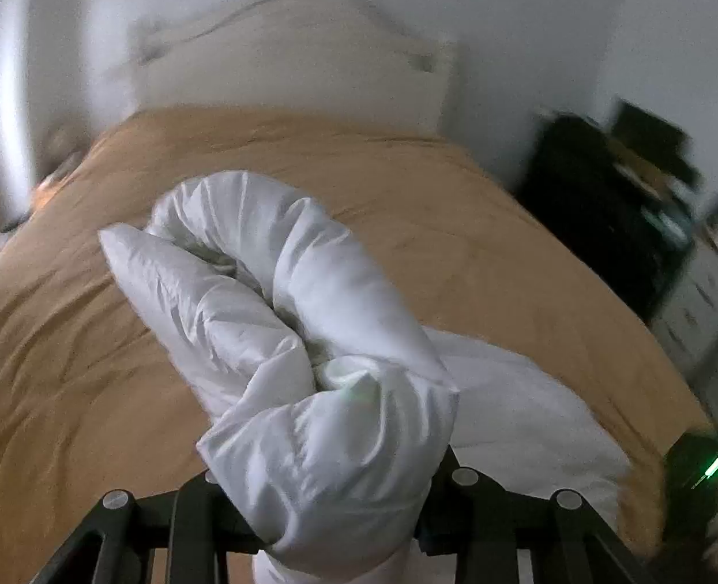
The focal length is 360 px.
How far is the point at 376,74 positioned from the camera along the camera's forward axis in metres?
1.38

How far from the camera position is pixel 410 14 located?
4.029ft

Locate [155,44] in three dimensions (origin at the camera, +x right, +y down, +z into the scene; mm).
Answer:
(-860, -1103, 1070)

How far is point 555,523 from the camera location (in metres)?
0.07

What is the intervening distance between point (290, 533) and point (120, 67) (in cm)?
181.5

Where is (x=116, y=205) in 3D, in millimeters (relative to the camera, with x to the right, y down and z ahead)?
(-585, -223, 697)

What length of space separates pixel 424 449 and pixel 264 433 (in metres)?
0.04

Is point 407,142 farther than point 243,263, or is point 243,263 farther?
point 407,142

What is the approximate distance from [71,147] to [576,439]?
2046mm

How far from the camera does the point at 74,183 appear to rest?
776 millimetres

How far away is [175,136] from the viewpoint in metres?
1.09

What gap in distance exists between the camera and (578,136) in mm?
1328

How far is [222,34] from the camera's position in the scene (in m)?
1.12

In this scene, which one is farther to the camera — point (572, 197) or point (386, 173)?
point (572, 197)

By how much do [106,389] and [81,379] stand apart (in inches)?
1.93

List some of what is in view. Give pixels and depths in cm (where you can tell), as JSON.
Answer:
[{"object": "white puffer jacket", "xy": [304, 367]}, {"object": "green light", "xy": [709, 471]}, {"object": "bed", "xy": [61, 390], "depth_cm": 32.2}]

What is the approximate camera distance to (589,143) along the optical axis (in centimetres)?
130.5

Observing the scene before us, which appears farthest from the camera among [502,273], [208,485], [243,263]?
[502,273]
